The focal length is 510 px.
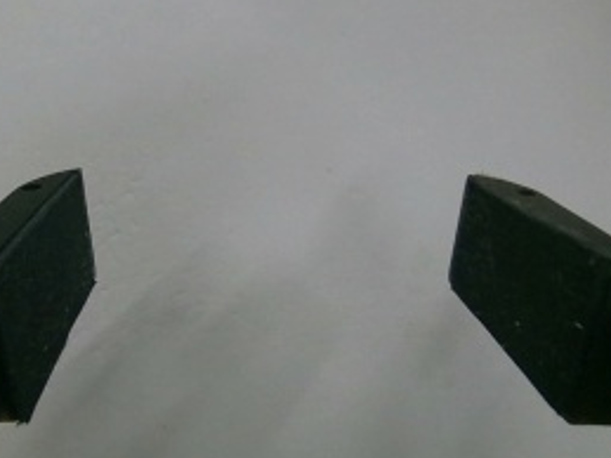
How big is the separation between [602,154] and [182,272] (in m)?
0.130

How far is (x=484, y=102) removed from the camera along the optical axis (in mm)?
169

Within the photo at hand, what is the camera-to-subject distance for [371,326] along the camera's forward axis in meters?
0.134

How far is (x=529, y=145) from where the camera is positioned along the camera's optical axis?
0.538 feet

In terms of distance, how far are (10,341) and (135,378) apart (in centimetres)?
5.5

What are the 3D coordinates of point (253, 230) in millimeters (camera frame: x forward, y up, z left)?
(140, 0, 15)

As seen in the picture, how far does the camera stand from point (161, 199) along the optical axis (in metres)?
0.141

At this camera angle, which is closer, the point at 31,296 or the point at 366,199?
the point at 31,296

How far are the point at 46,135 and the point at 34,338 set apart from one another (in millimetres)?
88

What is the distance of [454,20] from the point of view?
0.183 meters

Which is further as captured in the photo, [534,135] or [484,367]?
[534,135]

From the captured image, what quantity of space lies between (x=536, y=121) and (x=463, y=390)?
0.088m

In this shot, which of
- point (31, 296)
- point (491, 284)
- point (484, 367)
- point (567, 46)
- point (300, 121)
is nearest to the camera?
point (31, 296)

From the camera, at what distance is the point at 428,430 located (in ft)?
0.411

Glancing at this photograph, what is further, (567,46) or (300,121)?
(567,46)

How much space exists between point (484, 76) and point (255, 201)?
88 millimetres

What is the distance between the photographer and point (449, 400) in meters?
0.129

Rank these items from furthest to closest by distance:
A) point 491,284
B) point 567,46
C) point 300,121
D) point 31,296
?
point 567,46, point 300,121, point 491,284, point 31,296

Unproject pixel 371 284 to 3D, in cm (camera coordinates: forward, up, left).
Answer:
(13.8, -1.4, -1.7)

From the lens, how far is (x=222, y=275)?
13.4 cm

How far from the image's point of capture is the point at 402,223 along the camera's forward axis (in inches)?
5.79

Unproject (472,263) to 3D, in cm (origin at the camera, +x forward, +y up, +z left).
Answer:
(10.5, -0.7, -3.2)

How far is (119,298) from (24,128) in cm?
6.3
